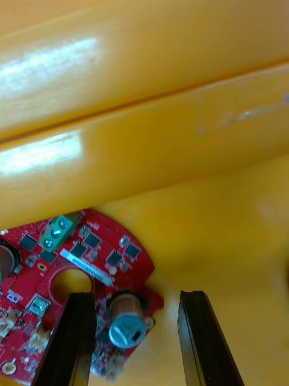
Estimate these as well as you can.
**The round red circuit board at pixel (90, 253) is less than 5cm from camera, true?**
No.

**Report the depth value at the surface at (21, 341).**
It's about 11.0cm away.

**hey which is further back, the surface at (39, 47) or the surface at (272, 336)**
The surface at (272, 336) is the farther one.

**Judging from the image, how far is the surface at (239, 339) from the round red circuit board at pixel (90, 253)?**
Roughly 9.5cm.

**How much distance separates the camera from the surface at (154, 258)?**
The camera is 11.5cm from the surface at (154, 258).

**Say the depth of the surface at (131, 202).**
The surface at (131, 202) sits about 10.9cm away.

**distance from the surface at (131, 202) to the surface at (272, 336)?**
My estimate is 10.6cm.

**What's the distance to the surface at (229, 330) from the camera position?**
12.5cm.

